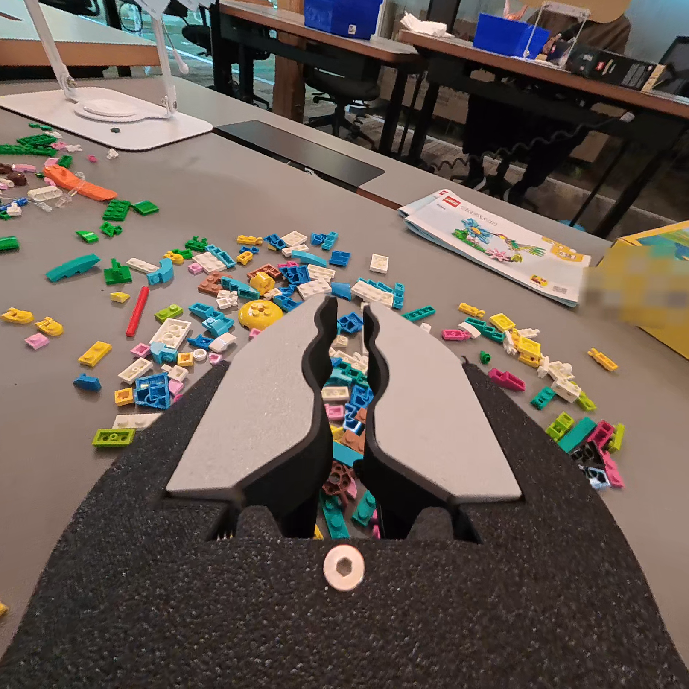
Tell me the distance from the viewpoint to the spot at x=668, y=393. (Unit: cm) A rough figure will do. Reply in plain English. From the lens, the spot at x=668, y=393 is about 27 cm away.
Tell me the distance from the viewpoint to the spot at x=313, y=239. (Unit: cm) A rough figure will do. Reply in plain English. From the lens, the spot at x=313, y=239 is about 33 cm away.
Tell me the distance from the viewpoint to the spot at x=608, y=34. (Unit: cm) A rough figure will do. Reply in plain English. From the lens, the spot at x=608, y=34 is about 166 cm away.
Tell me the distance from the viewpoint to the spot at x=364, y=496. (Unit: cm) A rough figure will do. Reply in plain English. From the lens, the spot at x=364, y=496 is about 17 cm away.
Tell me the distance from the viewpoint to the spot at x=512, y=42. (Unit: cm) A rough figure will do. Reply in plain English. From the lens, the spot at x=512, y=42 is about 127 cm away.
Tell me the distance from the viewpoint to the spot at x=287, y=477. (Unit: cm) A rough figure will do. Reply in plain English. From the lens, the spot at x=287, y=477 is about 7 cm away.
